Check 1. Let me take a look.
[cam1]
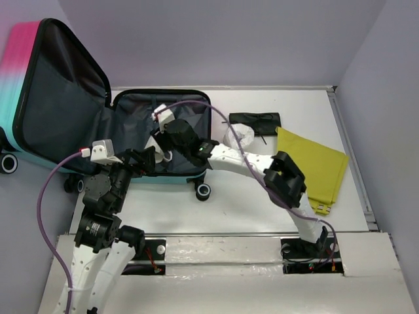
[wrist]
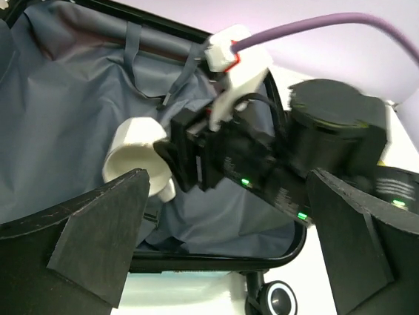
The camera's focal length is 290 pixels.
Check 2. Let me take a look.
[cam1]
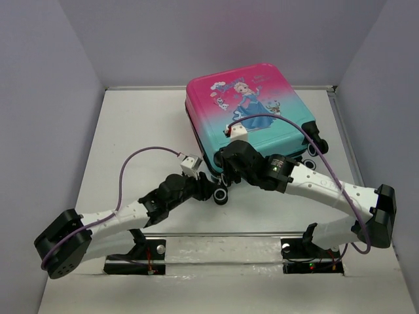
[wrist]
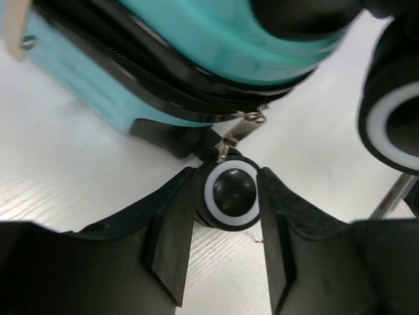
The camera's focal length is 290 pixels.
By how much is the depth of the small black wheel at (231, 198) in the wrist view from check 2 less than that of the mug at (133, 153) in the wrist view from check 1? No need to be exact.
19 centimeters

